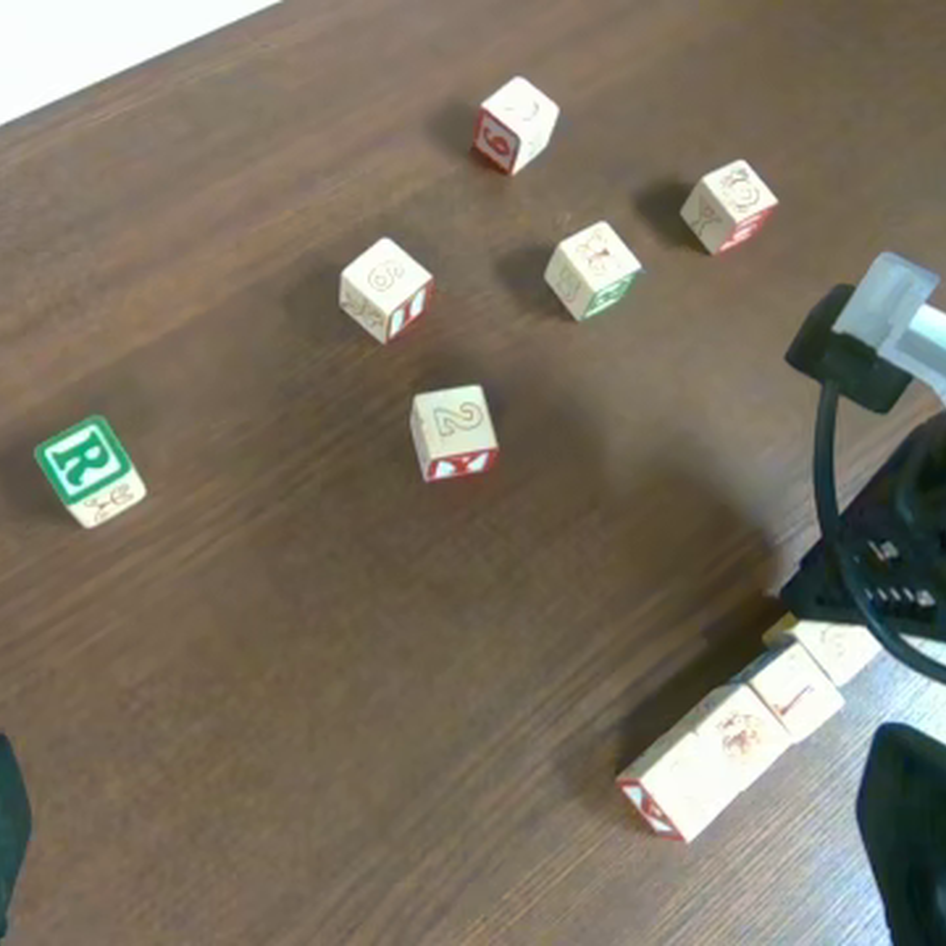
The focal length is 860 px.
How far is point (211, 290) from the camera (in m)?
0.412
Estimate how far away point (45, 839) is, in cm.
32.1
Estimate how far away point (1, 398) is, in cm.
38.0
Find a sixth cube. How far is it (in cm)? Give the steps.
Position in the image: (731, 203)
Endpoints: (704, 175), (750, 236)
Size in pixels = sqrt((750 - 704)**2 + (236 - 175)**2) = 76 px
True size ~ 4.0 cm
Distance from the camera = focal length * true size / size in pixels = 860 * 4.0 / 76 = 45.3 cm
